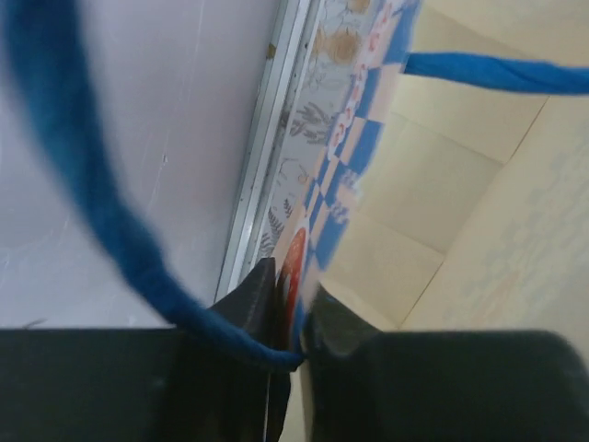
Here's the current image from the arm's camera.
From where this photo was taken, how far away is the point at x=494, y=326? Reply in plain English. Judging by eye, the point at x=494, y=326 is 34.7cm from the camera.
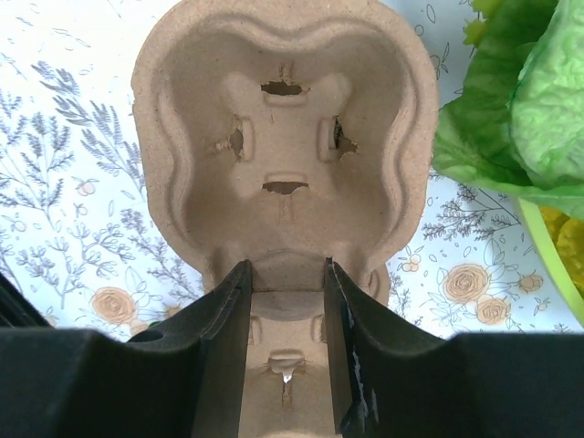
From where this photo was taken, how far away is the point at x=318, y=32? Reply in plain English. Judging by eye, the point at x=318, y=32 is 11.3cm from the camera.
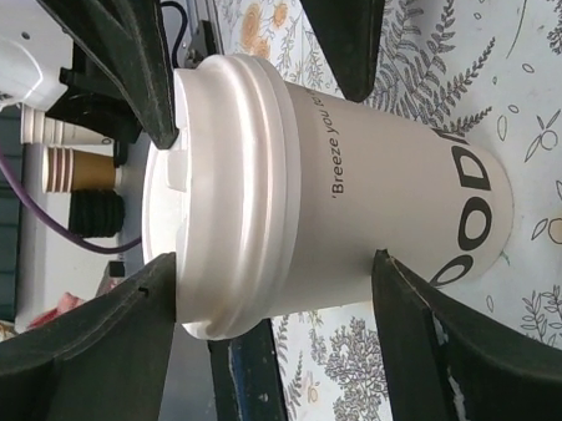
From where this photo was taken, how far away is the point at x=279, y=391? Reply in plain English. Judging by eye, the point at x=279, y=391 is 34.5cm from the camera.
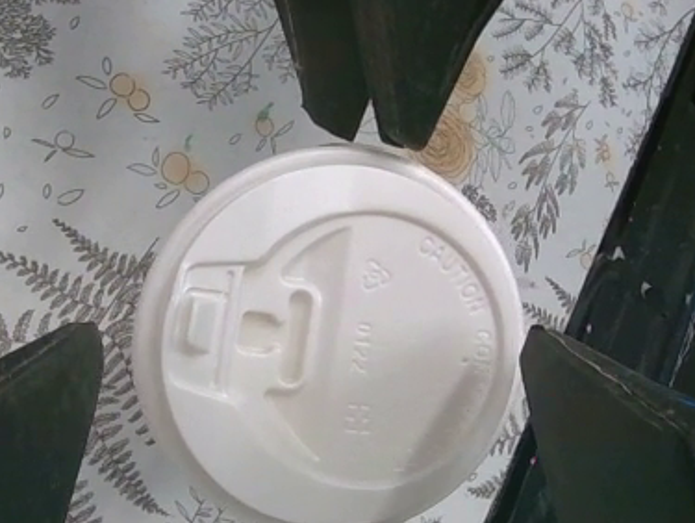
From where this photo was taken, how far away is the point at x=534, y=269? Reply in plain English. Judging by eye, the point at x=534, y=269 is 35.9cm from the camera.
